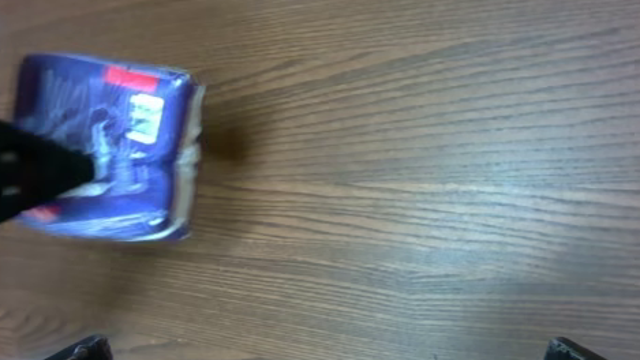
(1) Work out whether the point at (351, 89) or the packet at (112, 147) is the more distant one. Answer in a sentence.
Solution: In terms of distance to the camera, between the point at (351, 89) and the packet at (112, 147) the larger belongs to the point at (351, 89).
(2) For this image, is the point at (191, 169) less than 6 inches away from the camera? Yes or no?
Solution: no
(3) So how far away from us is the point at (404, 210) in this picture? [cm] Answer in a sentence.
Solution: The camera sees the point at (404, 210) at a depth of 37.4 centimetres.
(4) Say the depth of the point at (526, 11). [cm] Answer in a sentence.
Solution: Seen from the camera, the point at (526, 11) lies at a depth of 35.9 centimetres.
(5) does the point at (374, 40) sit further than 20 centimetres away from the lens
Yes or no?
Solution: yes
